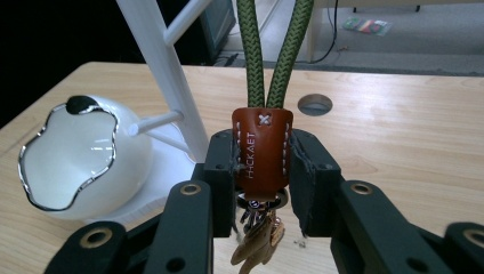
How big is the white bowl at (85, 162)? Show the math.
Physical size ≈ 12.4 cm
Edge pixels: (47, 212), (127, 107)
Size in pixels = √((127 − 47)² + (212 − 107)²) = 132 px
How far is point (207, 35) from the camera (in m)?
1.55
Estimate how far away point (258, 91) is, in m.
0.10
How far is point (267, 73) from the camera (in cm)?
42.3
